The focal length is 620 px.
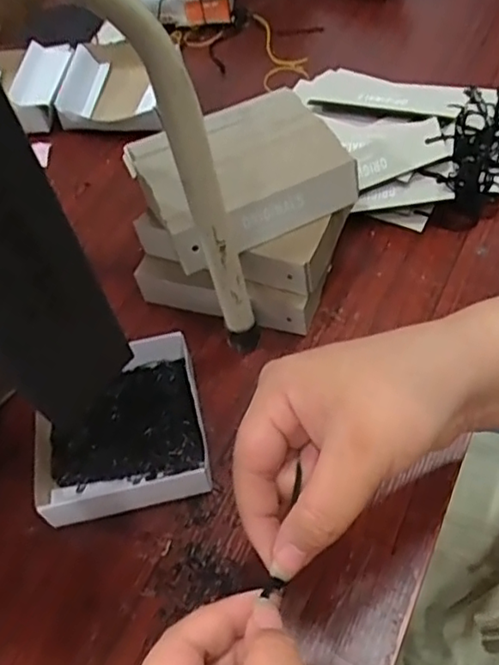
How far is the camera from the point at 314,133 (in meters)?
0.418

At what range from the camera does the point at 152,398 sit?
1.366 feet

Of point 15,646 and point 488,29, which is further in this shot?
point 488,29

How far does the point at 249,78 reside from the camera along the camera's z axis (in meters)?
0.643

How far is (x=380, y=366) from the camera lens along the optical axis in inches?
9.41

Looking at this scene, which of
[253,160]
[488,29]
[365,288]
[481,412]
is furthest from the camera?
[488,29]

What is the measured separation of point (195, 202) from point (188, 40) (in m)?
0.465

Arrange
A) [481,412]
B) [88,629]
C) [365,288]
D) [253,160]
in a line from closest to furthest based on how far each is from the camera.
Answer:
[481,412] → [88,629] → [253,160] → [365,288]

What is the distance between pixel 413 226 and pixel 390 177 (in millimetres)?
46

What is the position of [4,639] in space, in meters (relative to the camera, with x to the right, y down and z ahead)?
(-0.131, 0.166, 0.346)

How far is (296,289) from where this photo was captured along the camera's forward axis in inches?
16.35

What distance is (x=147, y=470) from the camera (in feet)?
1.274

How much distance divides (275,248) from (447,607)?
1.009 feet

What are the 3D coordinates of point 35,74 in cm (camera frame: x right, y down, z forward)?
(-19.7, -24.0, 59.2)

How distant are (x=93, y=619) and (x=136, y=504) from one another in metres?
0.064

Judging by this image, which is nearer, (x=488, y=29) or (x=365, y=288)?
(x=365, y=288)

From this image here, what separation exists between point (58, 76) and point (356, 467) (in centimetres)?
51.1

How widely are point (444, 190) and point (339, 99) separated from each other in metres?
0.125

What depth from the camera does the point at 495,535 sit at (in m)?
0.464

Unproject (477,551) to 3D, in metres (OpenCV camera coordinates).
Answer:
(0.179, 0.171, 0.469)

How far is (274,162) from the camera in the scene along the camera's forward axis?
1.325 ft

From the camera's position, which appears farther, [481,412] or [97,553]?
[97,553]

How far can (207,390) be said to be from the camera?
1.391ft
